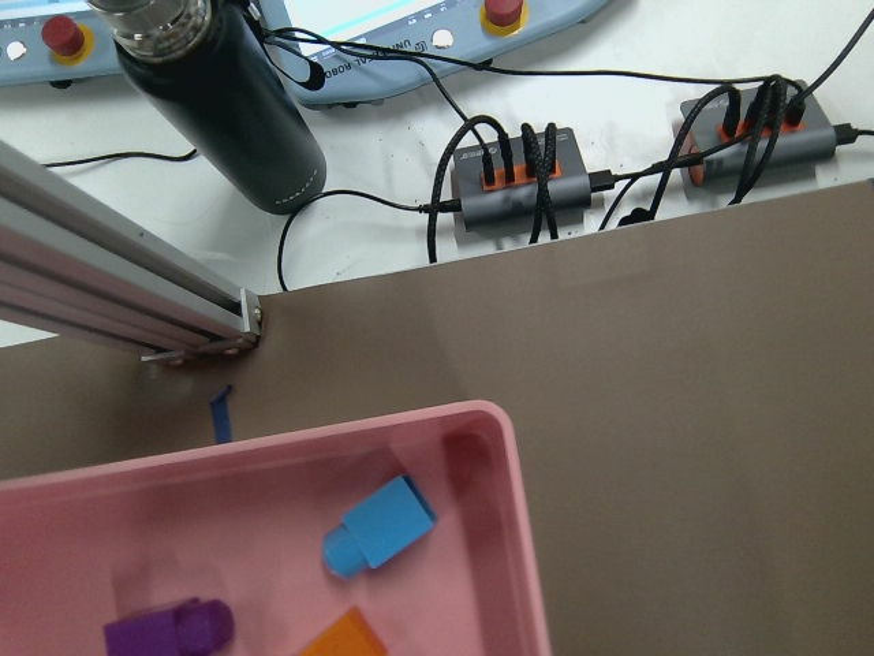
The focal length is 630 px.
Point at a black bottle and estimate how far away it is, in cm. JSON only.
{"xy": [189, 53], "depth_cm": 33.1}
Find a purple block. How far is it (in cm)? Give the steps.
Position in the image: (195, 627)
Endpoints: (104, 627), (232, 627)
Apparent size = 232 - 104 = 128 px
Physical size: about 6.5 cm
Depth = focal length * physical size / apparent size = 630 * 6.5 / 128 = 32.0 cm
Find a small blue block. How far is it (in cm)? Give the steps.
Position in the image: (396, 515)
Endpoints: (328, 564), (423, 496)
Apparent size = sqrt((423 - 328)^2 + (564 - 496)^2) = 117 px
Physical size: about 5.9 cm
Depth = focal length * physical size / apparent size = 630 * 5.9 / 117 = 31.8 cm
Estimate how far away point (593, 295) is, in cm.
36.9
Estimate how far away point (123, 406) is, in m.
0.381
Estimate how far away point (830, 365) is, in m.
0.349
